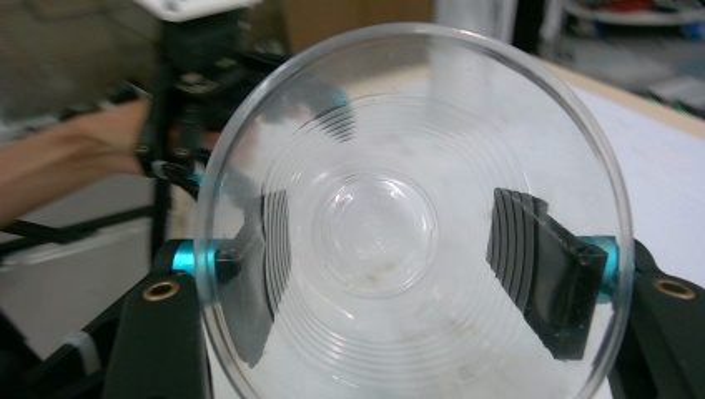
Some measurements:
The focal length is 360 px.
Estimate how far from the lens point column 654, row 59 is. In feet, please.
Answer:
Point column 654, row 59 sits 7 feet from the camera.
What's the depth of point column 679, row 54 in this frame, in feet?
Answer:
Looking through the camera, point column 679, row 54 is about 7 feet away.
Estimate the distance between the camera and point column 537, row 42. In feet, please.
Answer:
The distance from the camera to point column 537, row 42 is 4 feet.
Please tell me the depth of point column 42, row 240 as seen from the camera. In feet, please.
Answer:
Point column 42, row 240 lies at roughly 5 feet from the camera.
I need to know: is point column 45, row 290 over 3 feet from the camera?
Answer:
Yes.
